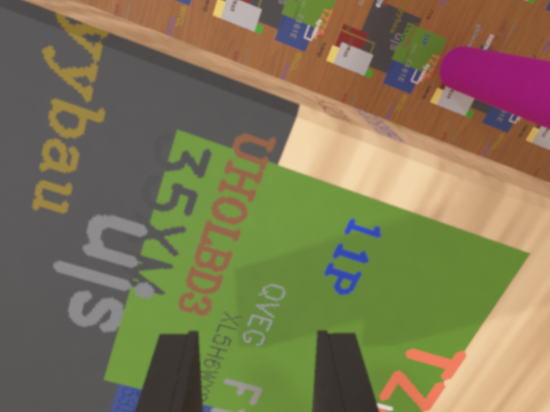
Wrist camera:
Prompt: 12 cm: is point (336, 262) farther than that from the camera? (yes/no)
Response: no

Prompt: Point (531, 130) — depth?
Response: approximately 104.4 cm

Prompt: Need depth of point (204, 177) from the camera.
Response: approximately 8.4 cm

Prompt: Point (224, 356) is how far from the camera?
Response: approximately 10.1 cm

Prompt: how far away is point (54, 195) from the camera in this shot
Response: approximately 8.5 cm

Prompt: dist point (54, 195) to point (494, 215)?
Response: approximately 8.4 cm

